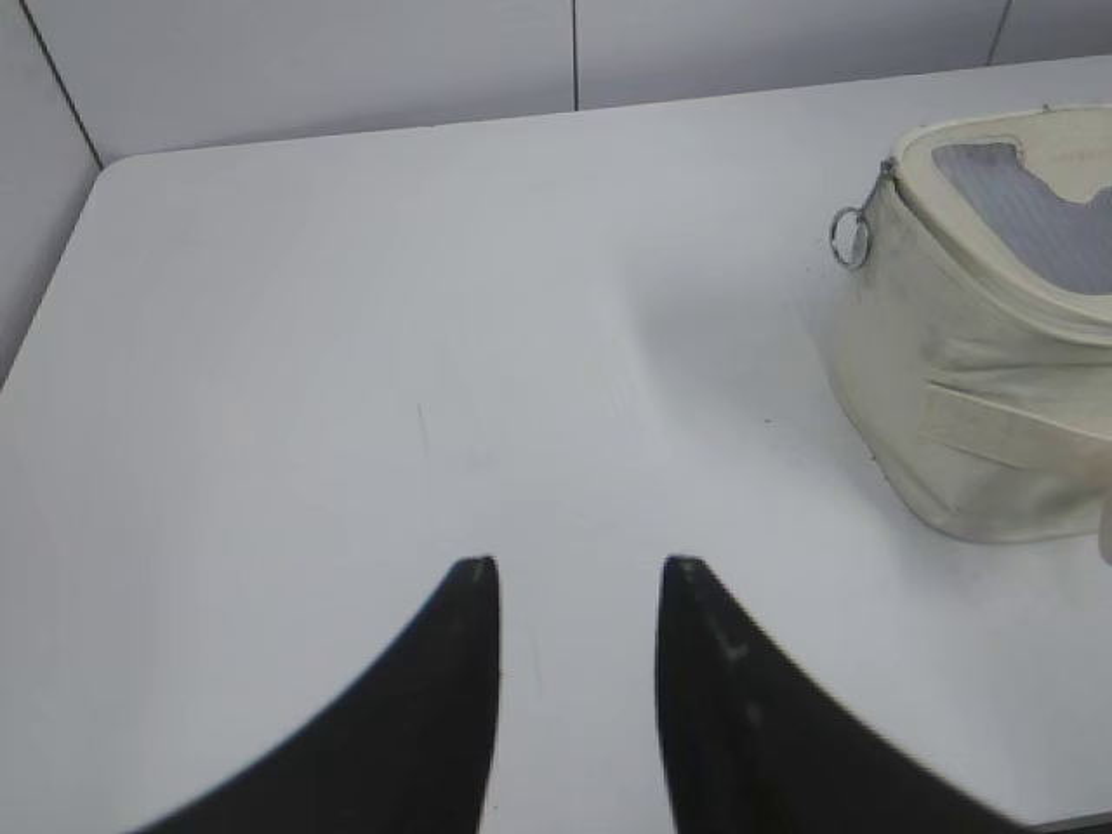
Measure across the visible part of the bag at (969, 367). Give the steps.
Physical size ~ 19.4 cm
Edges: (969, 119), (969, 541)
Apparent size = 541 - 119 = 422 px
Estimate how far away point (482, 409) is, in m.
0.481
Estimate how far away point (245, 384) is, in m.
0.504
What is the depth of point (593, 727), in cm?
35.3
